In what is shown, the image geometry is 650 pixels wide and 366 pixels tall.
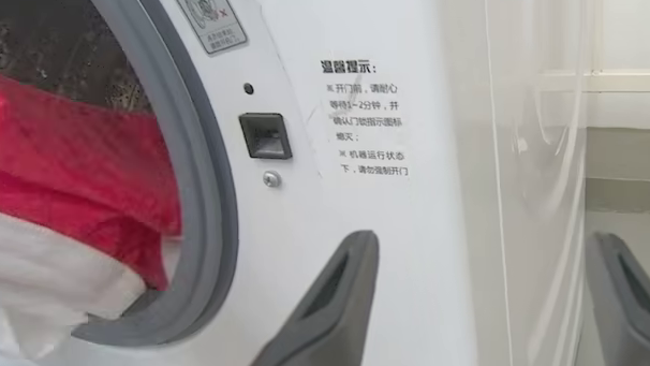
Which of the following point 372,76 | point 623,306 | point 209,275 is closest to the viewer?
point 623,306

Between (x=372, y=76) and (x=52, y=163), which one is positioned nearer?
(x=372, y=76)

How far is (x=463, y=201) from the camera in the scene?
0.652 ft

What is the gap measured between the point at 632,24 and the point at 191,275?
1.09 metres

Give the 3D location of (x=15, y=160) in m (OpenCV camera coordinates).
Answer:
(-0.158, -0.011, 0.322)

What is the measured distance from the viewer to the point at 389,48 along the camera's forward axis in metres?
0.18

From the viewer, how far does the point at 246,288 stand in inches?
12.28

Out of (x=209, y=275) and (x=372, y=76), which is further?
(x=209, y=275)

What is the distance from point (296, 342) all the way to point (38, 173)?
0.28 m

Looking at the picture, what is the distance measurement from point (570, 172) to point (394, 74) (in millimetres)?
352

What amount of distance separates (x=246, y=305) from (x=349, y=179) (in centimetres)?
13.7

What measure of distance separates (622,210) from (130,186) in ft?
3.01

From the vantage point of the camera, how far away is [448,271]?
21.0 centimetres

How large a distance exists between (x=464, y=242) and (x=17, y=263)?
0.817 ft

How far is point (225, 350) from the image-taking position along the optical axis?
1.147 ft

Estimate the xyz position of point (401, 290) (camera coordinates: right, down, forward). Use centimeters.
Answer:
(3.2, 4.7, 22.7)

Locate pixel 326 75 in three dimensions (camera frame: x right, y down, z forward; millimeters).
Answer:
(1, -39, 199)

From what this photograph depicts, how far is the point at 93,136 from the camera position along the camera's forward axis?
334 mm

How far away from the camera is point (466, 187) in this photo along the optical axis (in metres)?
0.20

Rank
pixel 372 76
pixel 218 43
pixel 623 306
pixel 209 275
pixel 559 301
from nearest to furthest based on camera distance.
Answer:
pixel 623 306 → pixel 372 76 → pixel 218 43 → pixel 209 275 → pixel 559 301

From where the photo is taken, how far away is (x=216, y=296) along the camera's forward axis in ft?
1.08

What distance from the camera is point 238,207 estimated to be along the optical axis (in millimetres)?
286

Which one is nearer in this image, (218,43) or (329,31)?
(329,31)
